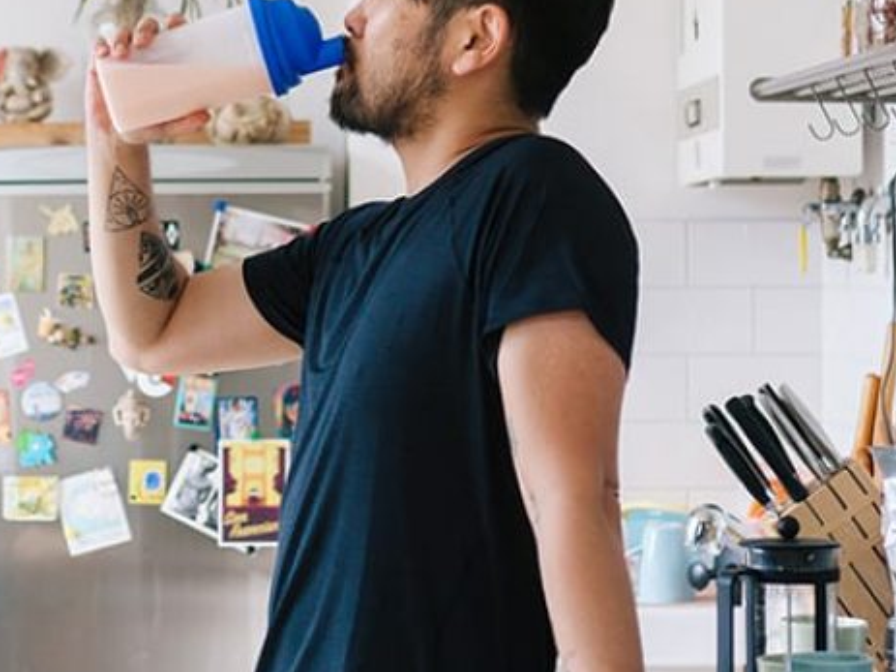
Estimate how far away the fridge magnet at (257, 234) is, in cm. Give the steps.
Edge pixels: (215, 206), (311, 230)
Real span across the line of sight ≈ 16.0 cm
Span in pixels = √((311 − 215)² + (230 − 206)²) = 99 px
Focal length ≈ 2390 px
Distance = focal length × real span ÷ span in pixels = 2390 × 16.0 ÷ 99 = 386.3 cm
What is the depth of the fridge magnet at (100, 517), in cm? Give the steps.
Edge pixels: (83, 471), (104, 550)
Real span across the line of sight ≈ 13.2 cm
Span in pixels = √((104 − 83)² + (550 − 471)²) = 82 px
Distance = focal length × real span ÷ span in pixels = 2390 × 13.2 ÷ 82 = 384.7 cm
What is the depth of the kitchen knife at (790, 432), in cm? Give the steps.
Edge pixels: (757, 388), (823, 481)
Real span across the line of sight ≈ 13.4 cm
Span in pixels = √((823 − 757)² + (481 − 388)²) = 114 px
Distance = focal length × real span ÷ span in pixels = 2390 × 13.4 ÷ 114 = 280.9 cm
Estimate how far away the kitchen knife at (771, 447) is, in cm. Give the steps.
Edge pixels: (736, 396), (803, 500)
Real span across the line of sight ≈ 14.4 cm
Span in pixels = √((803 − 736)² + (500 − 396)²) = 124 px
Distance = focal length × real span ÷ span in pixels = 2390 × 14.4 ÷ 124 = 277.5 cm
